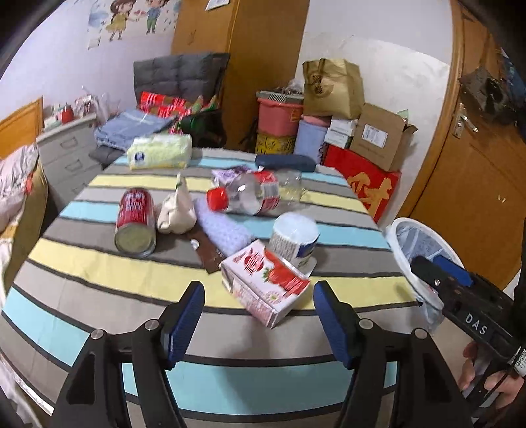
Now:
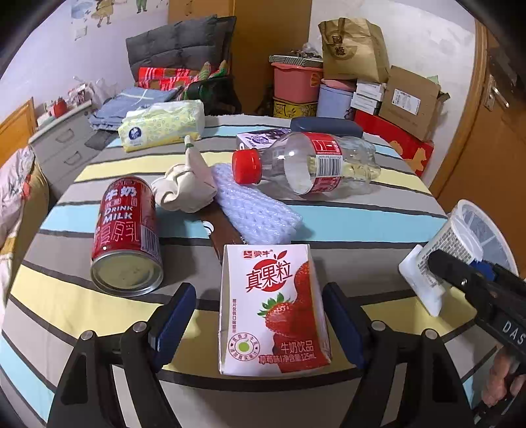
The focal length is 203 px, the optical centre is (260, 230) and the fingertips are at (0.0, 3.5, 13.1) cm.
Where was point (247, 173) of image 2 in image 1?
[218, 203]
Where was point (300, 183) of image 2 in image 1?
[252, 205]
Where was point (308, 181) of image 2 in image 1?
[257, 203]
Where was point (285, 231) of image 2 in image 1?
[243, 241]
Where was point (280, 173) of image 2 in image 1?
[239, 200]
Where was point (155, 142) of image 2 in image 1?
[154, 165]
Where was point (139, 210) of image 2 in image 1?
[148, 207]
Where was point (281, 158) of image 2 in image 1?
[238, 190]
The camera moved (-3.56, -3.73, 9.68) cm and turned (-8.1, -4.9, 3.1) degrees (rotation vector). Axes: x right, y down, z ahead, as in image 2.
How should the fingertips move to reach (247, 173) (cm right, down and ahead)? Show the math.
Match in image 1: (218, 203)
Lens distortion: too large to triangulate
Estimated depth ≈ 15.4 cm
Right of the camera ≈ -1.1 cm
Down from the camera ≈ -4.5 cm
Offset = (right, down, depth) − fingertips = (-1.1, -4.5, 15.4) − (0.0, 3.5, 13.1) = (-1.1, -8.0, 2.3) cm
Would closing now pinch that exact spot? no
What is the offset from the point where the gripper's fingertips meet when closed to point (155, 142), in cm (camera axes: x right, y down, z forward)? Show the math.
Match in image 1: (154, 165)
Lens distortion: too large to triangulate
Estimated depth ≈ 25.5 cm
Right of the camera ≈ -15.9 cm
Down from the camera ≈ -13.2 cm
Offset = (right, down, depth) − fingertips = (-15.9, -13.2, 25.5) − (0.0, 3.5, 13.1) = (-15.9, -16.7, 12.4) cm
Would closing now pinch that exact spot? no
